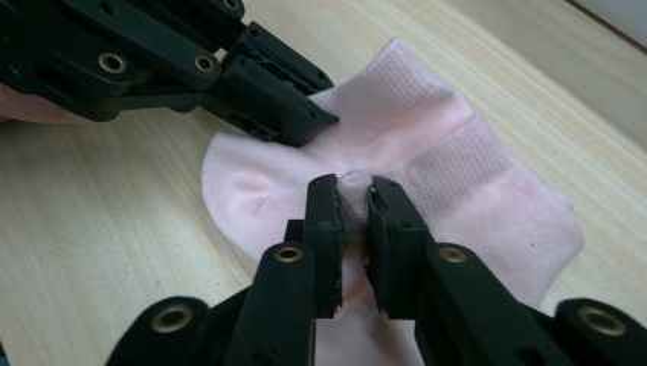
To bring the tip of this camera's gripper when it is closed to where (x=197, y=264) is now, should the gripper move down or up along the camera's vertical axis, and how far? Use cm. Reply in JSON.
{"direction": "down", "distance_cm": 2.3}

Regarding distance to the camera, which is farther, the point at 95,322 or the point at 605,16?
the point at 605,16

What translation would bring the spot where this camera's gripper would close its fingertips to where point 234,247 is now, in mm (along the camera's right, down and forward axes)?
(-41, 17, 8)

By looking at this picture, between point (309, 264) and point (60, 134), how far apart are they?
0.139 m

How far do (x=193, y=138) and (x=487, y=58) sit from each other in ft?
0.440

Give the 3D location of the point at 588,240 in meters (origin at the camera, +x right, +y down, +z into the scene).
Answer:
(0.096, 0.021, 0.119)

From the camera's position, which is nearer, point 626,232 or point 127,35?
point 127,35

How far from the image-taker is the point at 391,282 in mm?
72

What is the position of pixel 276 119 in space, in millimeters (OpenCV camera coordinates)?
(-15, -21, 109)

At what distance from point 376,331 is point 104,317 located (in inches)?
3.67

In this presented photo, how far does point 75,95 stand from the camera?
0.263ft

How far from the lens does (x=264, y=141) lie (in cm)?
10.2

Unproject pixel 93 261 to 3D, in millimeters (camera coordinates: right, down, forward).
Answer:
(-84, 29, 121)

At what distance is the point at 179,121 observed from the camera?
0.466 feet

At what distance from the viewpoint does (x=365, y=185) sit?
0.092m

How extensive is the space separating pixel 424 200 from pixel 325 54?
0.091 metres

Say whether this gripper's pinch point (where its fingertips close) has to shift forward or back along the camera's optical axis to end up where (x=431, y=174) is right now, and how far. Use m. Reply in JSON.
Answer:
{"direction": "back", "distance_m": 0.020}

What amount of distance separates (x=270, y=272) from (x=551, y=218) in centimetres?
7.6

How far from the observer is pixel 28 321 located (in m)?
0.114

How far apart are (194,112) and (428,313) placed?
0.401 feet

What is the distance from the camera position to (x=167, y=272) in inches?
4.68

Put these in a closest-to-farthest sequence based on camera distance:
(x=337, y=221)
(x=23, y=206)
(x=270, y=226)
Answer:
(x=337, y=221) < (x=270, y=226) < (x=23, y=206)

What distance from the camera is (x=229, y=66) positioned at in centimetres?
9.8

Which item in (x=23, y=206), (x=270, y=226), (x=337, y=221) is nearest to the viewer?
(x=337, y=221)

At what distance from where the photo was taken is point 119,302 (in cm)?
11.6

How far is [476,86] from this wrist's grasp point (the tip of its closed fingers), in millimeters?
82
